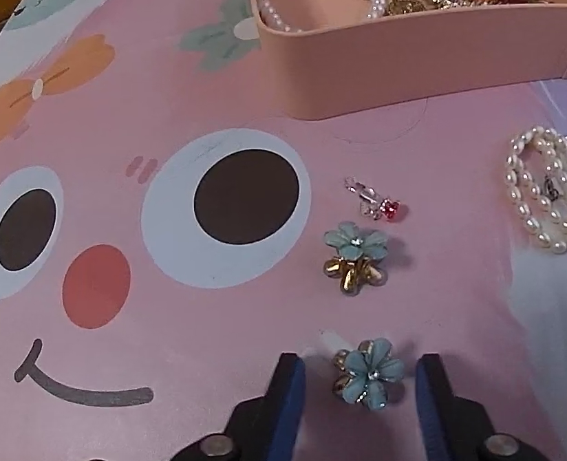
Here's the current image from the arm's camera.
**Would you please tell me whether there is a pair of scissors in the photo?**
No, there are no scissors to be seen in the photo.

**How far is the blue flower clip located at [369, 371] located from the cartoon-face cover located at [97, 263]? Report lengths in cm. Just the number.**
11.3

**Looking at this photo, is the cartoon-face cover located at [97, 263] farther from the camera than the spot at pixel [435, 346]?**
yes

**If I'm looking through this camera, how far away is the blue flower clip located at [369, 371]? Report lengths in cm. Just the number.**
12.1

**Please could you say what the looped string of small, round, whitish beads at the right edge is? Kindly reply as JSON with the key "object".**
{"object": "pearl bead strand"}

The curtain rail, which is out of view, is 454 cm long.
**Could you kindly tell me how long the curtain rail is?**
The curtain rail is 454 cm long.

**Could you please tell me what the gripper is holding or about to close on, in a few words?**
Nothing held; its jaws are open around a blue flower-shaped piece of jewellery.

